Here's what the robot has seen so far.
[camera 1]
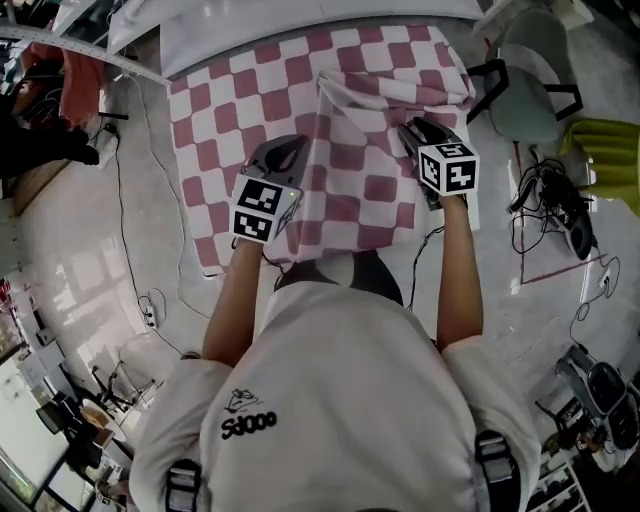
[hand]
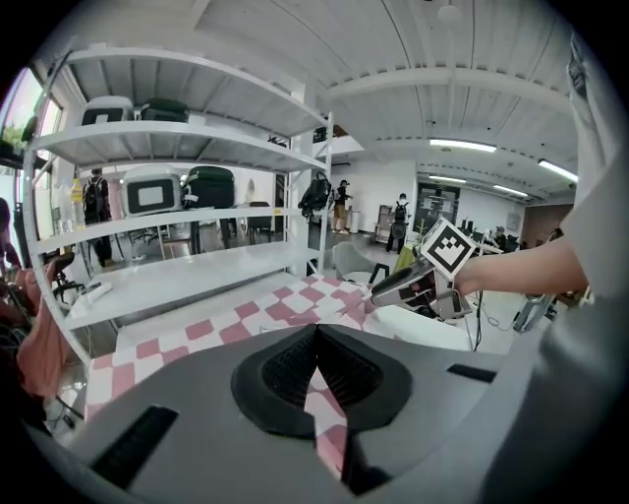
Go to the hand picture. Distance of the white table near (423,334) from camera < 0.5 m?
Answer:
yes
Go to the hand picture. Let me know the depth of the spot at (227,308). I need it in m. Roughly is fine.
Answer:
1.2 m
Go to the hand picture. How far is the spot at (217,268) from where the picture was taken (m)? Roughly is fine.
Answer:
0.9 m
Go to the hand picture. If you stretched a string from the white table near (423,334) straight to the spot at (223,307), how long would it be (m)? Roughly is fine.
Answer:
1.4 m
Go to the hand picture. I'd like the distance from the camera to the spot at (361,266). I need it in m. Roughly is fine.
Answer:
1.3 m
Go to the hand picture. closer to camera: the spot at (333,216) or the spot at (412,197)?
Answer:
the spot at (412,197)
